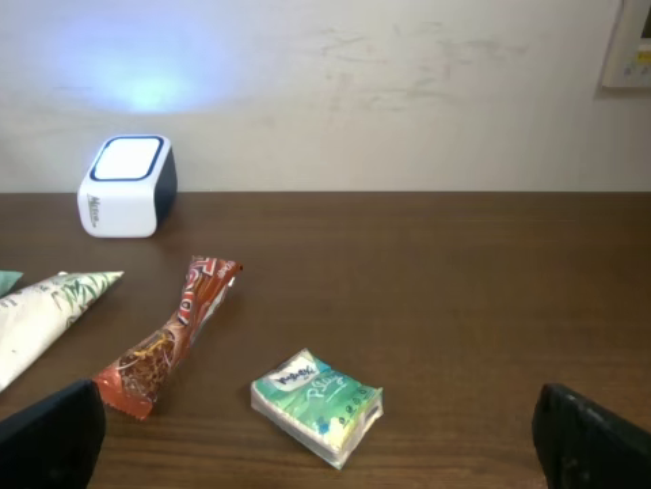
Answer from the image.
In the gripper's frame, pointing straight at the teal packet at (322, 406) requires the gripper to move down.
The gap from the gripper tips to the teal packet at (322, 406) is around 18.7 cm.
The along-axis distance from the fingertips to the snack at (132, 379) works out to 16.5 cm.
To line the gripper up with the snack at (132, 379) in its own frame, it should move 12.9 cm left and 14.2 cm down.
